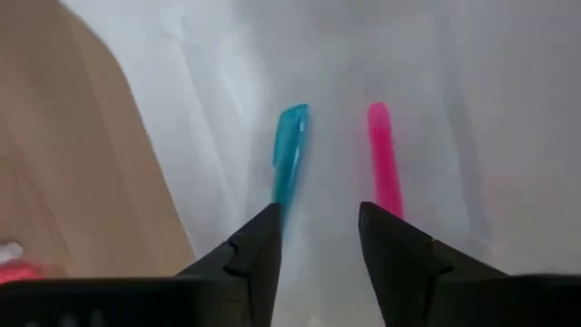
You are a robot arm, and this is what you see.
Question: For pointing straight at the teal marker located at (293, 121), is the needed shift up or down in the camera frame?
a) up b) down
Answer: a

Question: Please estimate how far the pink marker located at (388, 193) lies ahead of the gripper tips along its pointing axis.
a) 1.8 inches b) 4.6 inches c) 2.9 inches
Answer: a

Question: After going 1 inch forward, am I still short of the teal marker located at (293, 121)?
a) Yes b) No
Answer: a

